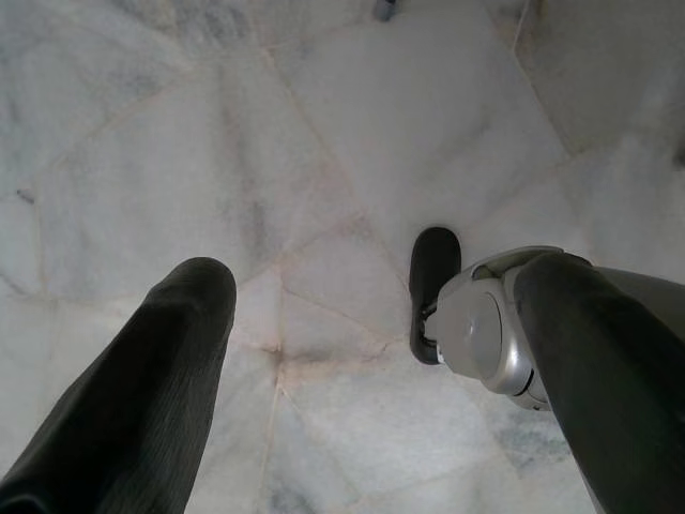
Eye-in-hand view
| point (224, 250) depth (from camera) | 60 centimeters |
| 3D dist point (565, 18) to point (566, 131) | 14 centimeters |
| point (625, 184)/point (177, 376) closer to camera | point (177, 376) |
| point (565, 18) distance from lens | 55 centimeters |
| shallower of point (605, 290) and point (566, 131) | point (605, 290) |
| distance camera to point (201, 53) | 58 centimeters |
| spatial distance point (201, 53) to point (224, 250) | 26 centimeters |
